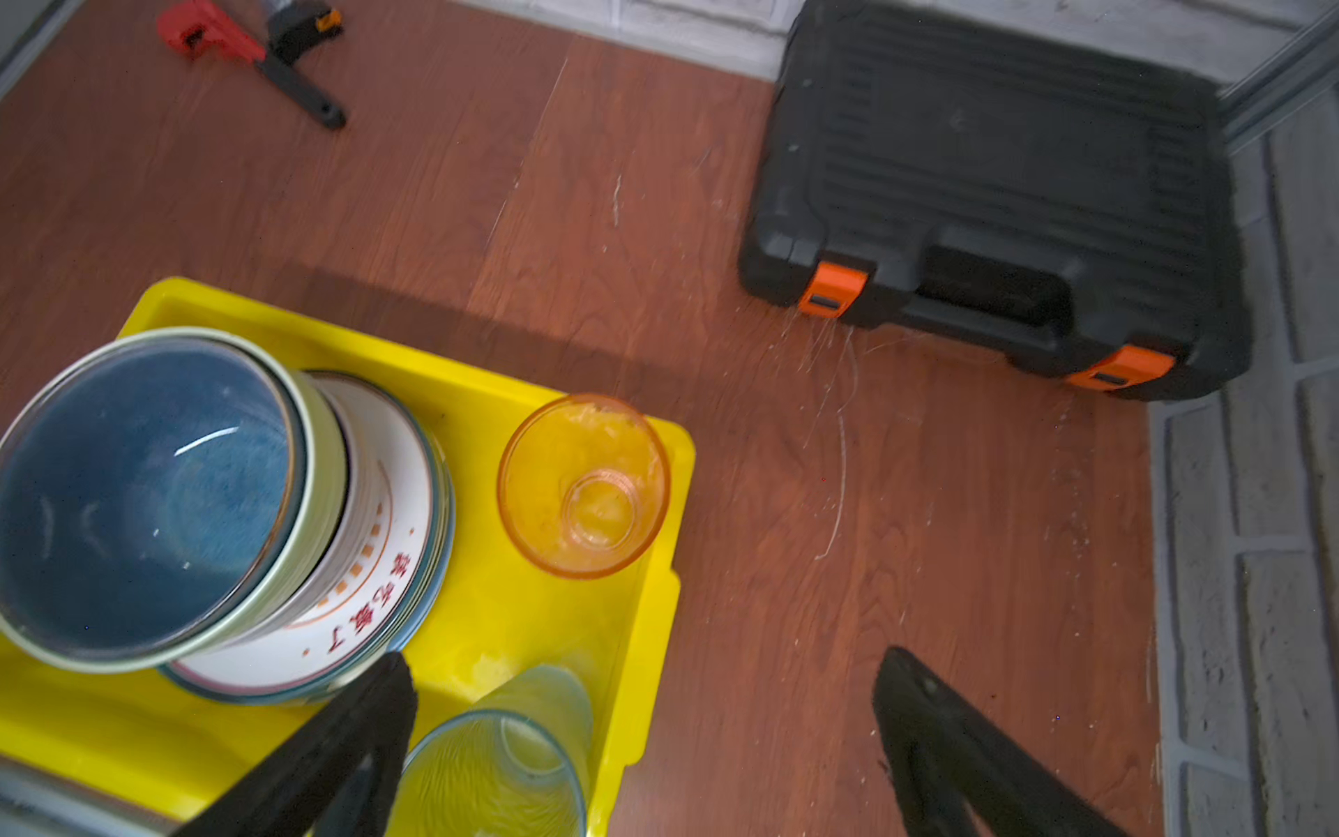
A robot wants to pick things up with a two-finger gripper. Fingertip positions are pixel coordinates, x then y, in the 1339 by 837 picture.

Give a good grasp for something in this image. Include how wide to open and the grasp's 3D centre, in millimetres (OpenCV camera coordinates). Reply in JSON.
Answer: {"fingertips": [[520, 571], [681, 499]], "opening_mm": 90, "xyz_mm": [-21, 62, 246]}

